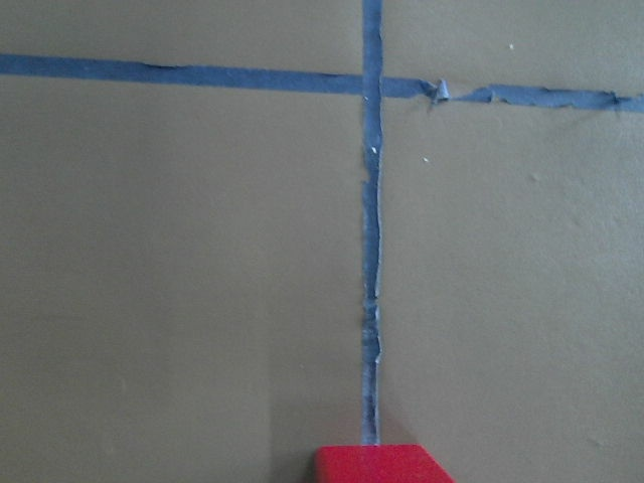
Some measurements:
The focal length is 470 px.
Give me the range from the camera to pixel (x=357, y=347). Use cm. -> Approx. 21.6 cm
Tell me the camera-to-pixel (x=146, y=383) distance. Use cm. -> Approx. 20.8 cm
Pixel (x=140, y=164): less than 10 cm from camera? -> No
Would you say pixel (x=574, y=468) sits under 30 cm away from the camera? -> Yes
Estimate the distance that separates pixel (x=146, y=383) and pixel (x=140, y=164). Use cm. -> Approx. 10.0 cm
